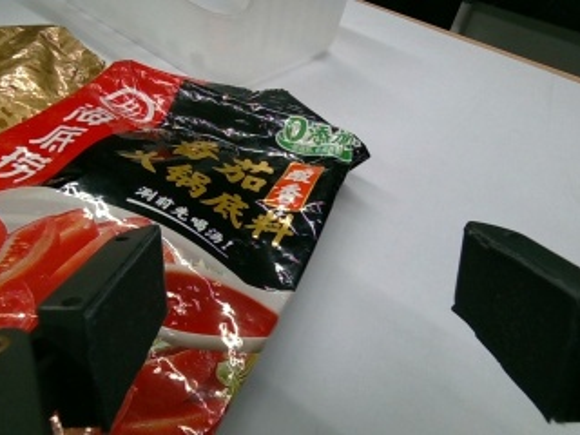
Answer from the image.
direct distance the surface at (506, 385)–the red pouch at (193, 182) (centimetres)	14.5
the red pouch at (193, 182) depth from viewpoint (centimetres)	15.7
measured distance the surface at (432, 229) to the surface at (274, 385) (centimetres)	11.6
